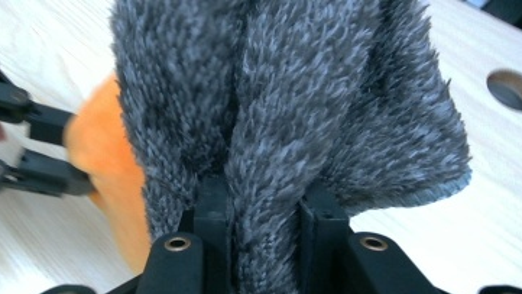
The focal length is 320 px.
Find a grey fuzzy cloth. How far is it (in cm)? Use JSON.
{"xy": [287, 93], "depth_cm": 7.6}
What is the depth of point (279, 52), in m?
0.075
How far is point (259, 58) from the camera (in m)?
0.077
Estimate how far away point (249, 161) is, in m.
0.081
